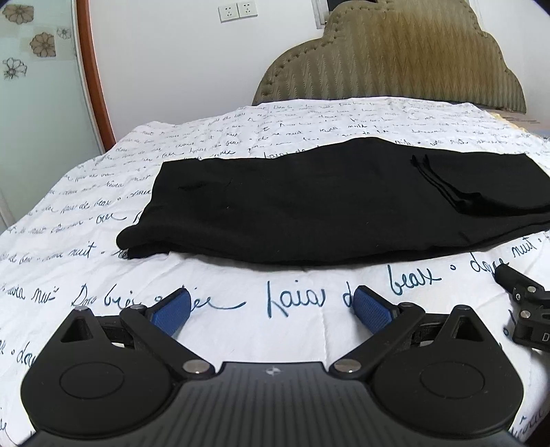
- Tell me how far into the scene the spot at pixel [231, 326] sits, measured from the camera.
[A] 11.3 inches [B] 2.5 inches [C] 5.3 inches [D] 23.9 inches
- [C]
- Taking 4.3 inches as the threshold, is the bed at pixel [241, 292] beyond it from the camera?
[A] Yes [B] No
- [A]
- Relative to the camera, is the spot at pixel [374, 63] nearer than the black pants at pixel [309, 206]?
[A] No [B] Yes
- [A]
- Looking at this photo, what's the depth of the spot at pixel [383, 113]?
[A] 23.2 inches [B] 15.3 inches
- [A]
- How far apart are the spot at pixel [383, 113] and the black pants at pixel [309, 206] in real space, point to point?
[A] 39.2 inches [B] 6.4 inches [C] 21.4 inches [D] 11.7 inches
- [C]
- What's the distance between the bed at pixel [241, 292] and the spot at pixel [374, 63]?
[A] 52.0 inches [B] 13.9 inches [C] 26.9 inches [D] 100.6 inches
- [A]
